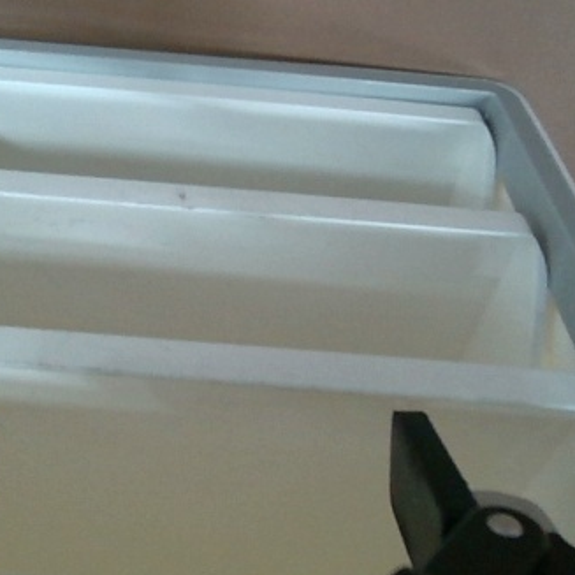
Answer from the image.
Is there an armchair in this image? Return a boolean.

false

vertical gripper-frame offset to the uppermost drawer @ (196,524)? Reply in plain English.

Approximately 5.0 centimeters down.

